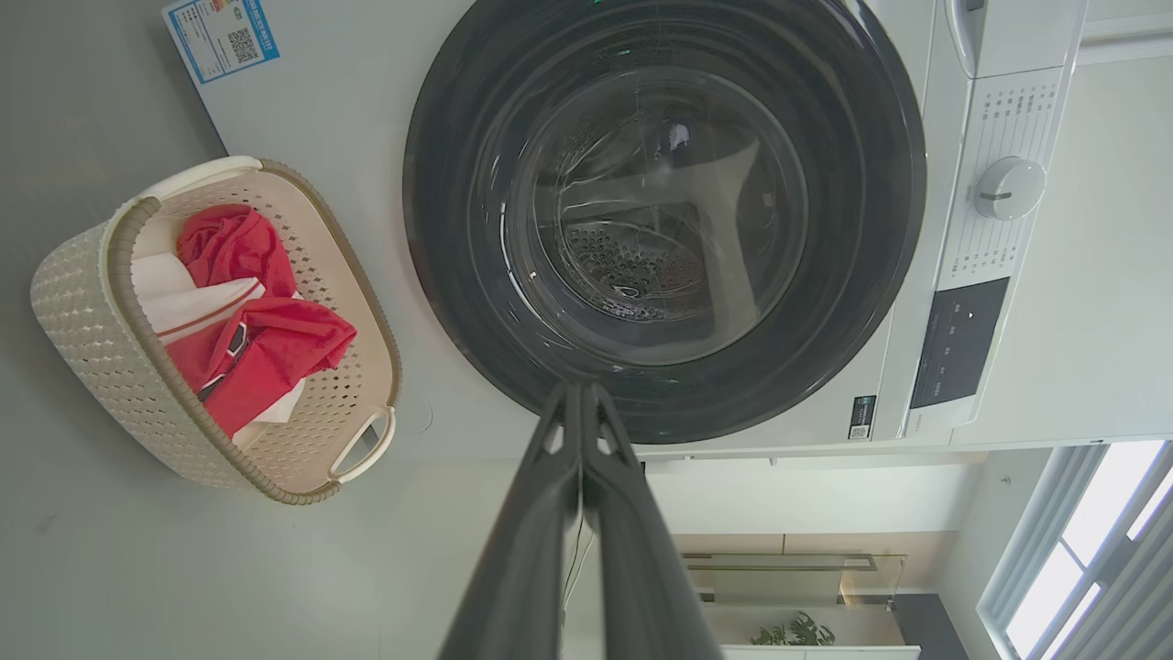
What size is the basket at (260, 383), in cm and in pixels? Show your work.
True size ≈ 28.0 cm
Edges: (138, 196), (332, 493)
Size in the image = √((332 − 138)² + (493 − 196)²) = 355 px
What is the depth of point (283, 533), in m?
0.530
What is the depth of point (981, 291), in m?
0.420
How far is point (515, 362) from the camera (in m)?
0.479
